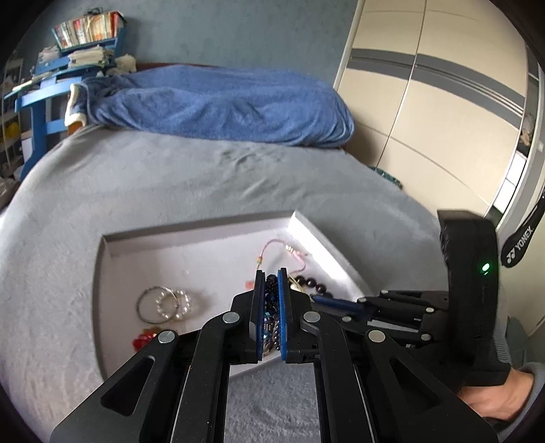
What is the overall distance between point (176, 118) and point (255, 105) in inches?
14.24

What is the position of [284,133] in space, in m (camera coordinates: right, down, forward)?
(0.053, -0.406, 0.861)

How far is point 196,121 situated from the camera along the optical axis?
73.3 cm

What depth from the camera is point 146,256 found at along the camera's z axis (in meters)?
0.231

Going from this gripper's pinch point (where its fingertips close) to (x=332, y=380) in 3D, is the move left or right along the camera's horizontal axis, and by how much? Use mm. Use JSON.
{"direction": "right", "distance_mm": 17}

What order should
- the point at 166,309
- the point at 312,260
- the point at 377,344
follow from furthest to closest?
1. the point at 312,260
2. the point at 166,309
3. the point at 377,344

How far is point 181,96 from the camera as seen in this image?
0.710 metres

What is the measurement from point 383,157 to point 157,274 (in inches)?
62.86

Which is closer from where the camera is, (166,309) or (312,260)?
(166,309)

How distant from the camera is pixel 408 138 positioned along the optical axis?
1128 mm

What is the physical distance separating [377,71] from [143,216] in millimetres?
1887

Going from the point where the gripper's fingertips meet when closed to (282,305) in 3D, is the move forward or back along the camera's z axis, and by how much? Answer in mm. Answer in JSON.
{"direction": "back", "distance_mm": 44}

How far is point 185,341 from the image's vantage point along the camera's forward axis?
67mm

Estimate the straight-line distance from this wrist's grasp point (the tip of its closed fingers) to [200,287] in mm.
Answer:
128

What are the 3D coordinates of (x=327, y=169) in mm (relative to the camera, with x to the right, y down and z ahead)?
(197, -201, 720)

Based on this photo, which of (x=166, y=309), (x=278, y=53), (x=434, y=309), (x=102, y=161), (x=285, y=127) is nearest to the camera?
(x=434, y=309)

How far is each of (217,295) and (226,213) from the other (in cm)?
17.2

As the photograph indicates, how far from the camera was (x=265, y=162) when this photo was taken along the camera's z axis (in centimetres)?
61.2

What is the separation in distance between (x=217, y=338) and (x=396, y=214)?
24.20 inches

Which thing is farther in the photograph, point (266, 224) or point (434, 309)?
point (266, 224)

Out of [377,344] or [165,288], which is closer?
[377,344]

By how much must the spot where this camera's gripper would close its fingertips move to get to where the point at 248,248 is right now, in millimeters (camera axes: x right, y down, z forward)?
(-33, -2, 162)

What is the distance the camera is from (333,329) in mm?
67

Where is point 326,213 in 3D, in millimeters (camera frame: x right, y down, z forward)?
(116, -25, 445)

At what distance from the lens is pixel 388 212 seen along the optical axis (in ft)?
1.759

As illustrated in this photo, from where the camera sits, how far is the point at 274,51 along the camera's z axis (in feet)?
4.179

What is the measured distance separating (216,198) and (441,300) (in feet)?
1.248
